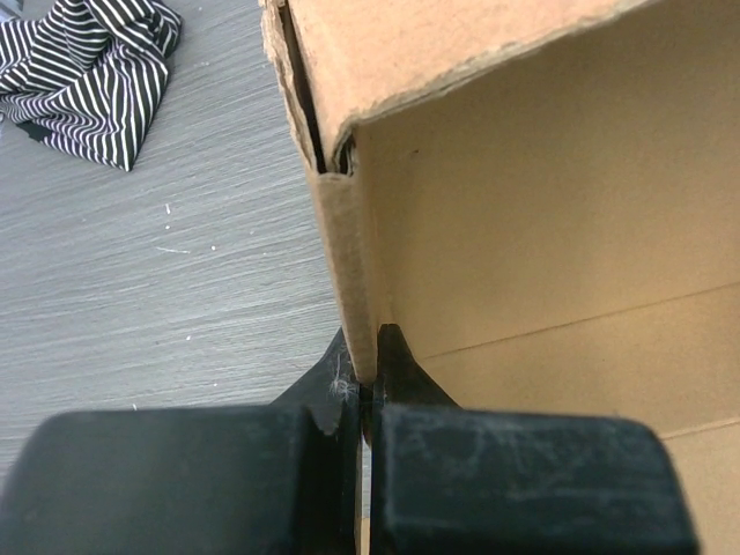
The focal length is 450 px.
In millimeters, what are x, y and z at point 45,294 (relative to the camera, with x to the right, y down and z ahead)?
(-303, 14, 418)

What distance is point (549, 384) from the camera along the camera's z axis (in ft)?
0.768

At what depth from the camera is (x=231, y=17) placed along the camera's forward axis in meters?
0.424

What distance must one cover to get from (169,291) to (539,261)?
0.956 ft

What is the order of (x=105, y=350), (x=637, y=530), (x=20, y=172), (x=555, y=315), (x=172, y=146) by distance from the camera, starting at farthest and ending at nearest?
(x=20, y=172)
(x=172, y=146)
(x=105, y=350)
(x=555, y=315)
(x=637, y=530)

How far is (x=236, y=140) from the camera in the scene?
0.383m

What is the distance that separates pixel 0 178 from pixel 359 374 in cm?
57.4

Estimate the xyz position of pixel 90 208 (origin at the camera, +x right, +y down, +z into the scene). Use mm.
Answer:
(-265, -67, 425)

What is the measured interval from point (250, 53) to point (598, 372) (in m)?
0.378

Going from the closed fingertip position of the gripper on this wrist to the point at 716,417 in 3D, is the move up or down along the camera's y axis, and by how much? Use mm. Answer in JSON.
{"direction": "down", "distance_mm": 52}

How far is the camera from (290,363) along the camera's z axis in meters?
0.314

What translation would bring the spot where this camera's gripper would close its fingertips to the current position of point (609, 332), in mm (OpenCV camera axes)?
(123, 10, 79)

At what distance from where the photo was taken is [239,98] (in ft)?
1.294

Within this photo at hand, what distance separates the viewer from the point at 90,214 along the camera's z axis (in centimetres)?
42.3

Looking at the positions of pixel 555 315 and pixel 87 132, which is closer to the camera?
pixel 555 315

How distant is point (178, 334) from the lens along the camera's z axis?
0.353 meters

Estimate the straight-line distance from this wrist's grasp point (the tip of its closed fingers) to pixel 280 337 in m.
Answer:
0.185

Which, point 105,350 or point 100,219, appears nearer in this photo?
point 105,350

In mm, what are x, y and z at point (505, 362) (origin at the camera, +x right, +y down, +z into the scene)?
(70, 43, 233)

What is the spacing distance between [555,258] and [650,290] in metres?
0.058

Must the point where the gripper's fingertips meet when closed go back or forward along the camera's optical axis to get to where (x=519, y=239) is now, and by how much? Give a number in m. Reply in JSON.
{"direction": "forward", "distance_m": 0.042}

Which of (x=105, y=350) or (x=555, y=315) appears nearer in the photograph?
(x=555, y=315)

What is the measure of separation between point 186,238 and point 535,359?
287mm

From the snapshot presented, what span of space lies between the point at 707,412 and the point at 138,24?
19.73 inches

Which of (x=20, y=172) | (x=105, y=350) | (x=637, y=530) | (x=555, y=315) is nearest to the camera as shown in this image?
(x=637, y=530)

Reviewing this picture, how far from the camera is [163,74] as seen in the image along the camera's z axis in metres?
0.422

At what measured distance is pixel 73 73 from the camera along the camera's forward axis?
45.8 cm
